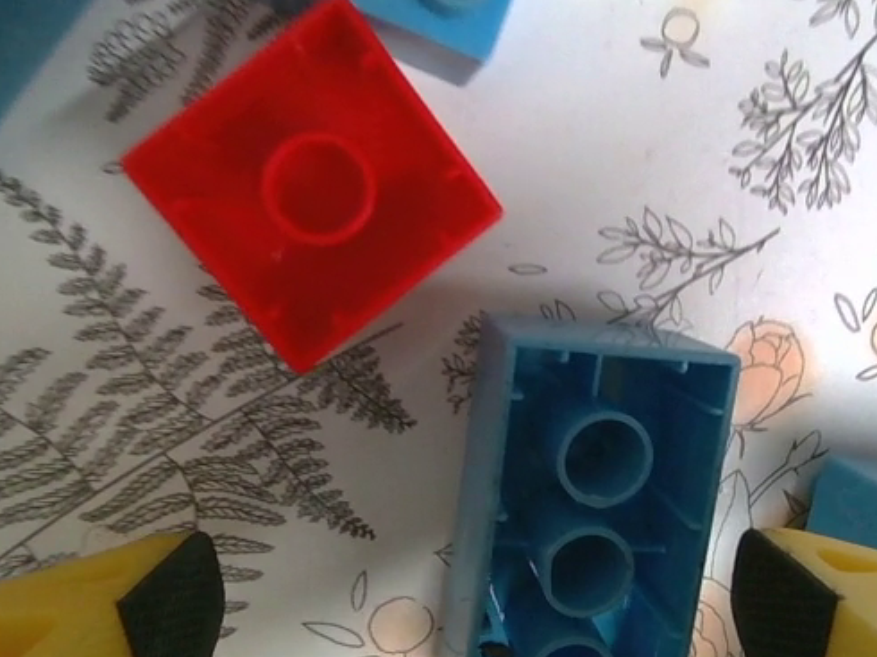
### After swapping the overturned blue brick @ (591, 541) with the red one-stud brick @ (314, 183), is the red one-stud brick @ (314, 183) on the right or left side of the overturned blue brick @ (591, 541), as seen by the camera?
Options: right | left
right

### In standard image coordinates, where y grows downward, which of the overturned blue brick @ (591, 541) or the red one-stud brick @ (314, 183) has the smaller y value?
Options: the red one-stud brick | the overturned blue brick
the red one-stud brick

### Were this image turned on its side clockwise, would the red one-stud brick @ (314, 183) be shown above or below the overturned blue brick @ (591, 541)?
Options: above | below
above

